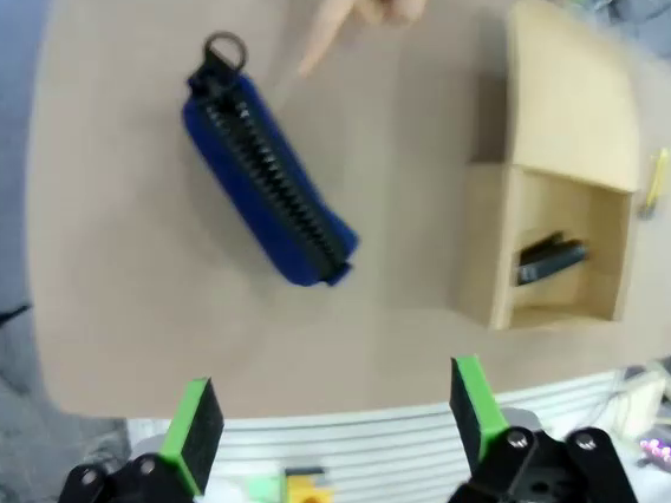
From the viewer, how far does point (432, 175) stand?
1.578 feet

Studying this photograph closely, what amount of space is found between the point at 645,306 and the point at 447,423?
0.442 meters

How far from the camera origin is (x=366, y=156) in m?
0.453

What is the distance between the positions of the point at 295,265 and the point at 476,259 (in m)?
0.210

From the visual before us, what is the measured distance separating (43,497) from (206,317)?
1563 mm

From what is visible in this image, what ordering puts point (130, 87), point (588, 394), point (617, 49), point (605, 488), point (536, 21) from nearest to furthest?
point (605, 488) < point (130, 87) < point (536, 21) < point (617, 49) < point (588, 394)

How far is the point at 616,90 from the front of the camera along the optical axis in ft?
1.539

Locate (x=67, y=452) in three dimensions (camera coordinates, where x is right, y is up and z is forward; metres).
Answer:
(-0.957, -0.723, 1.201)

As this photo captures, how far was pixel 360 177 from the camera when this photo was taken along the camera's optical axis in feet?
1.495

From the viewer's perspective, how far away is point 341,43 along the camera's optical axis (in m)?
0.424

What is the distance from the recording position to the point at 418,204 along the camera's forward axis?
1.578 feet

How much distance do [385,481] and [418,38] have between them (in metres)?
0.720

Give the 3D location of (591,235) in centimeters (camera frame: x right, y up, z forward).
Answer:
(38.5, 2.5, 56.4)

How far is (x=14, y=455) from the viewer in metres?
1.144

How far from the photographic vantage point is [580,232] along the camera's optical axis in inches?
22.43

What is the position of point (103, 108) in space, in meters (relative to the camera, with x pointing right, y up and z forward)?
(-0.228, 0.142, 0.362)

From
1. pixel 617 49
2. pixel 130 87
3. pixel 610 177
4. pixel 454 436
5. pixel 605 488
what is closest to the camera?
pixel 605 488

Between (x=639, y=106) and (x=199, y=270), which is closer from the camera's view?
(x=199, y=270)

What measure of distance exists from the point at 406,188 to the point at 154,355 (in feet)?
1.099

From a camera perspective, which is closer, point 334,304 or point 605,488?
point 605,488

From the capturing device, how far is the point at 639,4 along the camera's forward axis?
1.388m

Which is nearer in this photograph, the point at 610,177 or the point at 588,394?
the point at 610,177

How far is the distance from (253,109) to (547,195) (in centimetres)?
42.1
